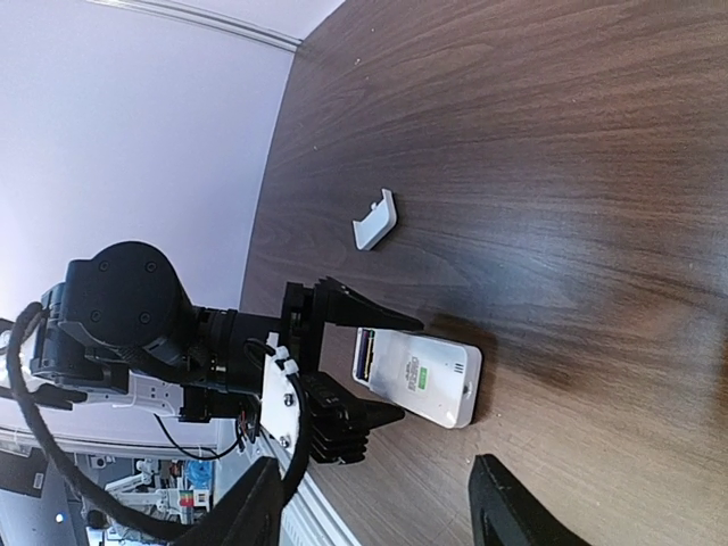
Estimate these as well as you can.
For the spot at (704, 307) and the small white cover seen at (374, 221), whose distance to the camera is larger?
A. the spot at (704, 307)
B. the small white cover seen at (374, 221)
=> B
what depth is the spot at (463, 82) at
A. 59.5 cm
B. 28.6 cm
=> B
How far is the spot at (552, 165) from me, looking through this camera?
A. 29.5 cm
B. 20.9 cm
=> B
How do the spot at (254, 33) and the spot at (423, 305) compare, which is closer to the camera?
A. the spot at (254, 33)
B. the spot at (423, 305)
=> B
